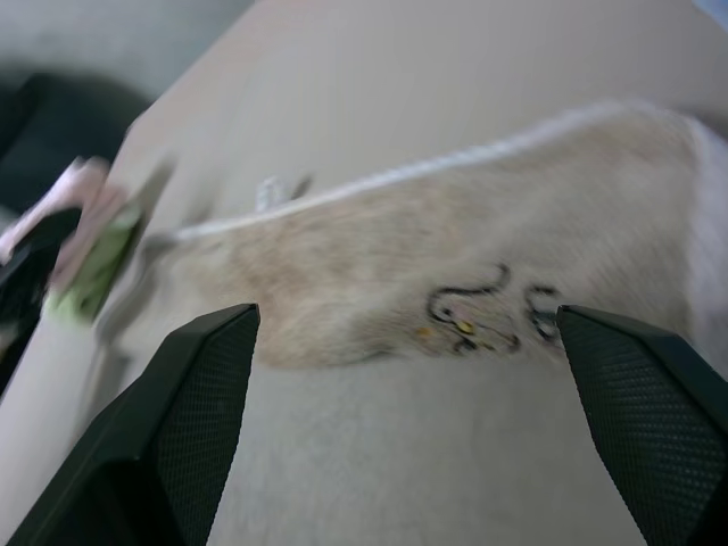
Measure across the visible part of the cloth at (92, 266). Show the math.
Actual size ≈ 14.3 cm
Endpoints: (64, 319), (124, 208)
Apparent size = sqrt((124 - 64)^2 + (319 - 208)^2) = 126 px
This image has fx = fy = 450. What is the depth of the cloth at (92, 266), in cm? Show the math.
Depth = focal length * actual size / apparent size = 450 * 14.3 / 126 = 51.1 cm
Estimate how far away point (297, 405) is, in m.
0.20
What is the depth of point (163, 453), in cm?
5.8
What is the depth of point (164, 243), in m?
0.40
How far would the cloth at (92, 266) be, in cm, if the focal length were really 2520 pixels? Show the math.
Depth = focal length * actual size / apparent size = 2520 * 14.3 / 126 = 286.0 cm
